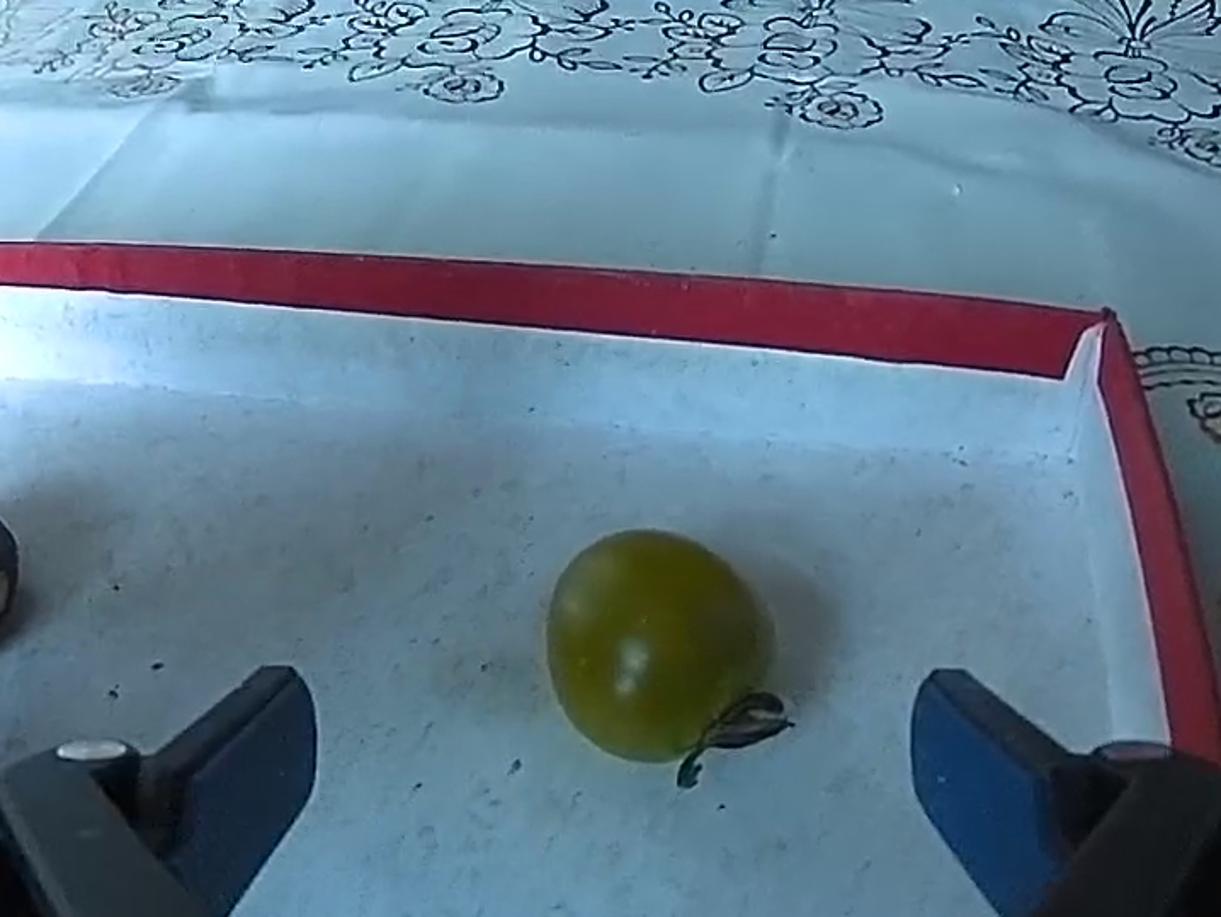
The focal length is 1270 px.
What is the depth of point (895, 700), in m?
0.199
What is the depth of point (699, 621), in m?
0.178
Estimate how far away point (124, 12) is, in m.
0.502
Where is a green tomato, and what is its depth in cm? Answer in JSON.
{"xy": [653, 626], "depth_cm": 17.8}
